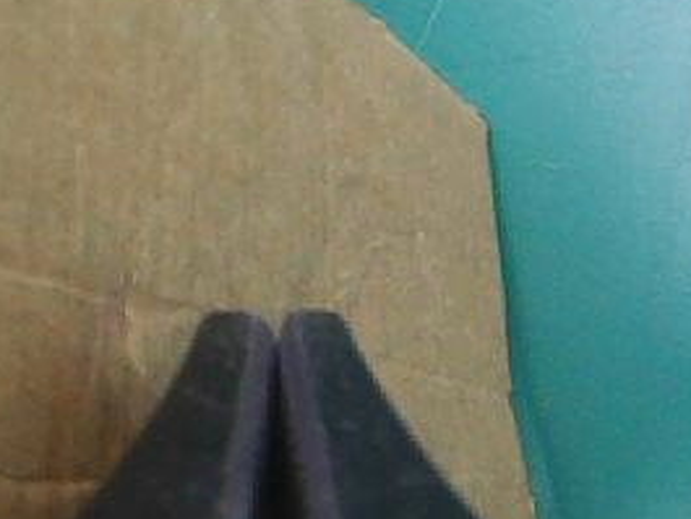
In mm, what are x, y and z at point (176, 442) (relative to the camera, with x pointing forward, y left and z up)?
(95, 12, -13)

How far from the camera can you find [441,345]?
0.717 ft

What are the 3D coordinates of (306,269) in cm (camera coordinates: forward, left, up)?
(16.6, 0.5, -0.1)

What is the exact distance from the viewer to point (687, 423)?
0.245 m

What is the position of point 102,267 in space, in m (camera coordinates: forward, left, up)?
(0.120, 0.023, -0.001)

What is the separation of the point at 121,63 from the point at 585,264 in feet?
0.478

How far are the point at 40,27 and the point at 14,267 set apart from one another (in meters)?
0.022

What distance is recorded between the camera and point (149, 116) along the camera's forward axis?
0.426 ft

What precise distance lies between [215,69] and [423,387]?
79 millimetres

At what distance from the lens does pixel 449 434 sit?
0.217 meters

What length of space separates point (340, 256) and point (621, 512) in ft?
0.323

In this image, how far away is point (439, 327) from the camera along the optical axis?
21.8 centimetres

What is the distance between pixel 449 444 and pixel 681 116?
0.261 ft

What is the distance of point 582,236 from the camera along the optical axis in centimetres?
25.3

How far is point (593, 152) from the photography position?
0.829 feet

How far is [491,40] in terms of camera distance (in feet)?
0.854

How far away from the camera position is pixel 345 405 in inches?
3.99

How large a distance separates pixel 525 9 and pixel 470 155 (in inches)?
1.41
